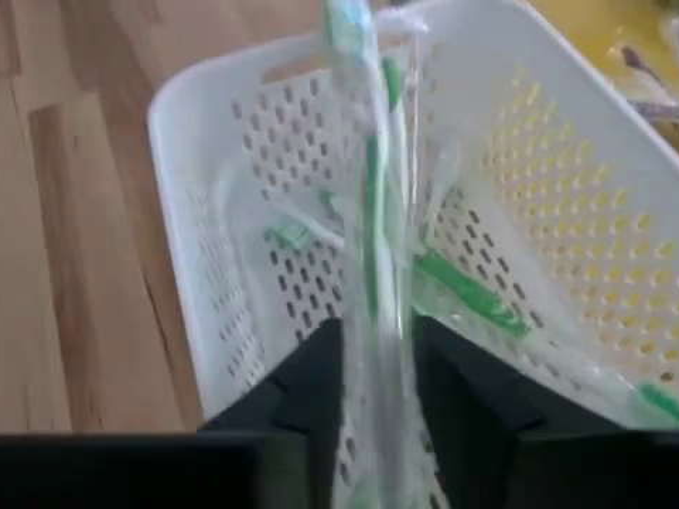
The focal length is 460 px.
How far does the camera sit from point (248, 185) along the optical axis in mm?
215

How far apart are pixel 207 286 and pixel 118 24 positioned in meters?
0.28

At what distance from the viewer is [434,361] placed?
85 millimetres

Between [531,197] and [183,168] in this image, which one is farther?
[531,197]

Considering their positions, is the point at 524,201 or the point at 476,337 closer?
the point at 476,337

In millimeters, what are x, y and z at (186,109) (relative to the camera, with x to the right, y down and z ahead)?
(-56, -53, 169)

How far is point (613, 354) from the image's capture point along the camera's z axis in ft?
0.56

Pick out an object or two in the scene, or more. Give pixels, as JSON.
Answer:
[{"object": "wrapped green toothbrush", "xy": [369, 212]}]

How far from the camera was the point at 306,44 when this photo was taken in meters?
0.17

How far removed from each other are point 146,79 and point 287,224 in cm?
16.3

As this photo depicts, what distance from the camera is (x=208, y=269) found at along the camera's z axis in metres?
0.15

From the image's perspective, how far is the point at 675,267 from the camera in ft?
0.47

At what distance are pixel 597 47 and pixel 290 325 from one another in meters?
0.24

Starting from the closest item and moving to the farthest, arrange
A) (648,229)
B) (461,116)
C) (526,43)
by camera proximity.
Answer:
(648,229)
(526,43)
(461,116)

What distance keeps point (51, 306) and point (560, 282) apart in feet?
0.77

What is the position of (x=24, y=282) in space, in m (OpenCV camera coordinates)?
(-0.157, 0.014, 0.227)

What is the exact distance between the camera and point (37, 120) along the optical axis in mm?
283

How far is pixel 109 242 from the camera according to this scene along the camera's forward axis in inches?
9.29
